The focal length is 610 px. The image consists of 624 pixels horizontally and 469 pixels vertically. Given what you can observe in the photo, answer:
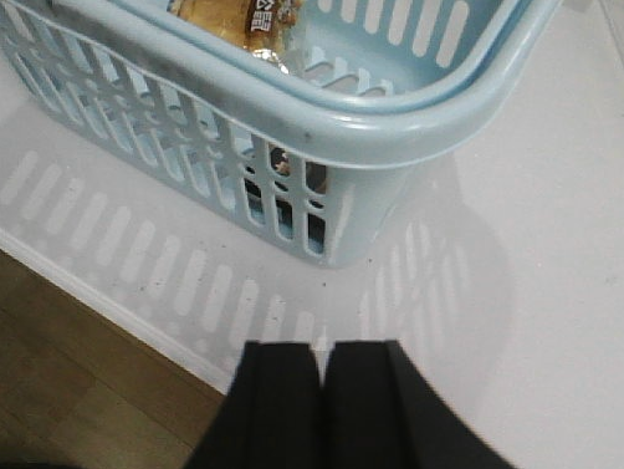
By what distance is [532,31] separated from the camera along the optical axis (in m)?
0.224

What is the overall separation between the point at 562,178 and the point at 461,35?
11.9cm

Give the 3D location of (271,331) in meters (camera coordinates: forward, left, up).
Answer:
(0.359, 0.024, -0.057)

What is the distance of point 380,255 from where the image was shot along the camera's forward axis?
385 millimetres

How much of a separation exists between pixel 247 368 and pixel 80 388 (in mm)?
1141

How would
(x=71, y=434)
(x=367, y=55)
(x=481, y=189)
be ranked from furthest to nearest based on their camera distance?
(x=71, y=434), (x=367, y=55), (x=481, y=189)

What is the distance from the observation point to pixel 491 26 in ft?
0.731

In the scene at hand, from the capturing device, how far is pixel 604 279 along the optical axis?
0.384 m

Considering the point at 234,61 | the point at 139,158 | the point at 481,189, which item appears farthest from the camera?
the point at 481,189

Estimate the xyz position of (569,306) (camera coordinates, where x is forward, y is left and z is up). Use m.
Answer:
(0.375, -0.156, -0.044)

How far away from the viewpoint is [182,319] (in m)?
0.360

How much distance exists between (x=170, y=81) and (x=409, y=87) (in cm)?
25.6

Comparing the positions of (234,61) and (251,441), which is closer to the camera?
(251,441)

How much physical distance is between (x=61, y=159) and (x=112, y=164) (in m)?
0.034

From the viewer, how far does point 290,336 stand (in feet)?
1.178

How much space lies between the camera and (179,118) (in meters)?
0.301

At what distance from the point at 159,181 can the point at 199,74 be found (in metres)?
0.202

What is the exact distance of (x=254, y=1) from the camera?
15.46 inches

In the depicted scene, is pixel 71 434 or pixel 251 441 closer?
pixel 251 441

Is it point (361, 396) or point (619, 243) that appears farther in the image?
point (619, 243)

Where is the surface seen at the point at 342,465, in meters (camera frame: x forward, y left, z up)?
(0.082, -0.004, -0.031)

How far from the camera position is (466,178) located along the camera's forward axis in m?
0.415

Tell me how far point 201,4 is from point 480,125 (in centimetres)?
25.5
